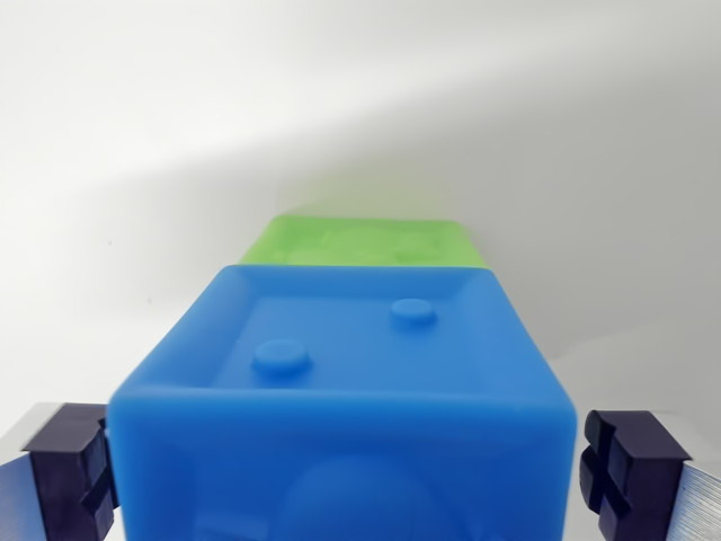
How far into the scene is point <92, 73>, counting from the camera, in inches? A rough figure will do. The camera is 6in from point <92, 73>.
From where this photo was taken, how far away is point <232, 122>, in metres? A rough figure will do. Depth: 0.15m.
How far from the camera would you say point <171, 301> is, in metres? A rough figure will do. About 0.17m.
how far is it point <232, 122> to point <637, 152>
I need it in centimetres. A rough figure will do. Roughly 11cm.
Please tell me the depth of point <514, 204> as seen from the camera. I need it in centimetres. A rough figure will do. Estimated at 16cm.
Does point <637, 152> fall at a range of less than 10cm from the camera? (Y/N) N
